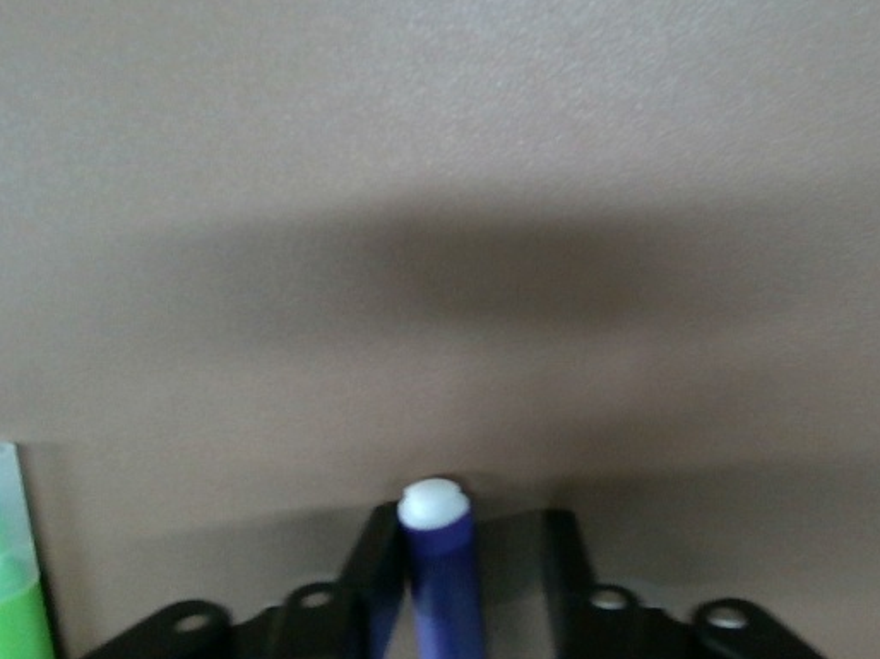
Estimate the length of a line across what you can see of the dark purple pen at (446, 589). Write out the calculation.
Real size ≈ 1.5 cm
Edge pixels: (412, 594), (478, 585)
Size in the image = √((478 - 412)² + (594 - 585)²) = 67 px
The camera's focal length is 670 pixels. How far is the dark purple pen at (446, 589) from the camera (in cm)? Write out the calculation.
Distance = focal length · real size / size in the image = 670 · 1.5 / 67 = 15.0 cm
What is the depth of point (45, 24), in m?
0.137
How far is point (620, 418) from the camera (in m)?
0.147
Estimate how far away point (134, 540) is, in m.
0.161
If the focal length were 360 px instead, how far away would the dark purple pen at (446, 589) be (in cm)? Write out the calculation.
Distance = focal length · real size / size in the image = 360 · 1.5 / 67 = 8.1 cm
